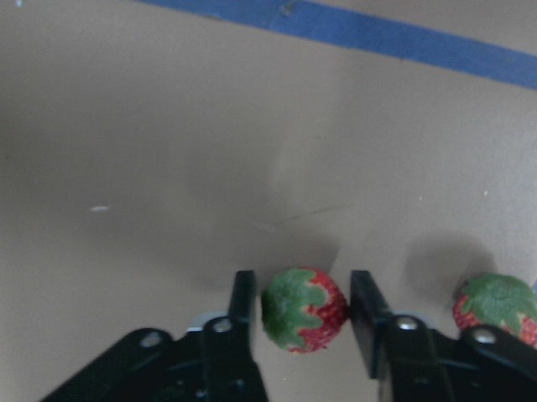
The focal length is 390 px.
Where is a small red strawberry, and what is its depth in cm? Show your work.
Position in the image: (303, 303)
Endpoints: (274, 341), (329, 278)
Size in the image = √((329 - 274)² + (341 - 278)²) = 84 px
Actual size ≈ 3.1 cm
Depth = focal length · actual size / size in the image = 390 · 3.1 / 84 = 14.4 cm
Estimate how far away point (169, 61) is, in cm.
11.6
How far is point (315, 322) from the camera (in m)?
0.139
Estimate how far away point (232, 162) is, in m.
0.133
